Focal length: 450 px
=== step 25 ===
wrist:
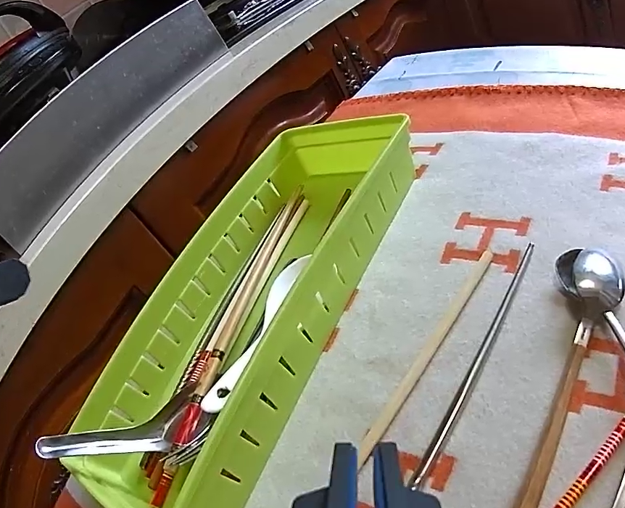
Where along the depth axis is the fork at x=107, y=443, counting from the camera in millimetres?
204 millimeters
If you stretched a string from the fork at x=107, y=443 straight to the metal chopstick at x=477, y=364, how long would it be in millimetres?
195 millimeters
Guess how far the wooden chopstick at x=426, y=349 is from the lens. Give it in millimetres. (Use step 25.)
207 millimeters
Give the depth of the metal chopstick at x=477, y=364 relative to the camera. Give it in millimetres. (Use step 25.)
188 millimeters
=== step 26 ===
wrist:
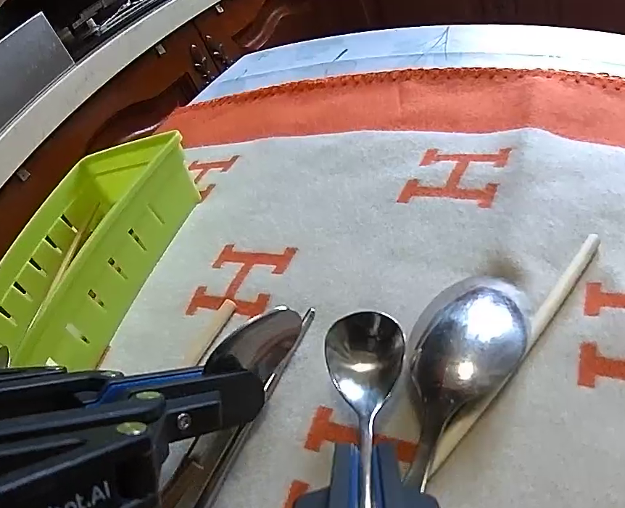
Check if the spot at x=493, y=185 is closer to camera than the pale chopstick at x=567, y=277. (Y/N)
N
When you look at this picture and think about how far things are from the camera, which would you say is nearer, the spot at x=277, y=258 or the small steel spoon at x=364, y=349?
the small steel spoon at x=364, y=349
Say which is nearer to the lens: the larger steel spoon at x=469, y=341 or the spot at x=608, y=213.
the larger steel spoon at x=469, y=341
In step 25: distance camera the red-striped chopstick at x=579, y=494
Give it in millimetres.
126 millimeters
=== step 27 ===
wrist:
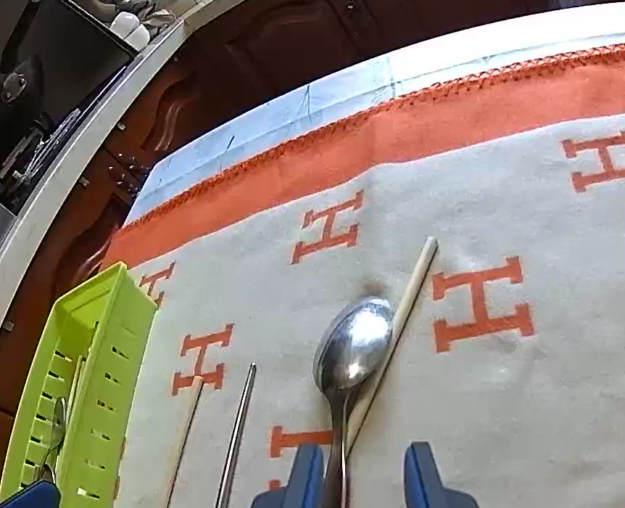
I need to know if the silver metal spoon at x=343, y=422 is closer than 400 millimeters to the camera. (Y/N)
Y
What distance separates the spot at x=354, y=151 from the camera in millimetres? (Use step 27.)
324 millimeters
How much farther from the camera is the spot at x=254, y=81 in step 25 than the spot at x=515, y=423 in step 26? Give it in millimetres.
390 millimeters
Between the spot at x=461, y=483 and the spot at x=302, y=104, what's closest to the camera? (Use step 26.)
the spot at x=461, y=483
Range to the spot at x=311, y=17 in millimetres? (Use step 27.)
824 millimeters
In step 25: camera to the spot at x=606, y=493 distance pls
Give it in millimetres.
123 millimeters
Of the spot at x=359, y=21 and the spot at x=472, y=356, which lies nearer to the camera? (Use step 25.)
the spot at x=472, y=356
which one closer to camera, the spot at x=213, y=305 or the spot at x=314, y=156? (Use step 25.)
the spot at x=213, y=305
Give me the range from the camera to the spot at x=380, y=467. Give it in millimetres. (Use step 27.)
169 millimeters
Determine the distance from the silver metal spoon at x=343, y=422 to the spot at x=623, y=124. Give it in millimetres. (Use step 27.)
238 millimeters
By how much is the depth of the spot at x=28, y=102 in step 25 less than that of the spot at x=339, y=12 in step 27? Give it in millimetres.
353 millimeters
